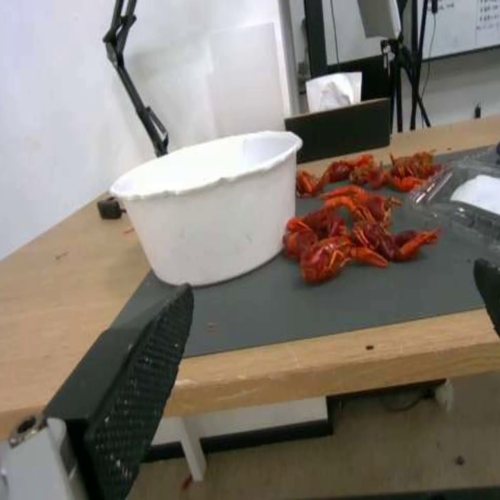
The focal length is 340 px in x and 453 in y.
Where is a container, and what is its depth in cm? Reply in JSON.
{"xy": [210, 205], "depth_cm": 33.4}
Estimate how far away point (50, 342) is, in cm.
34.6
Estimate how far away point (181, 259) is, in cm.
36.3
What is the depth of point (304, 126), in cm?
72.9
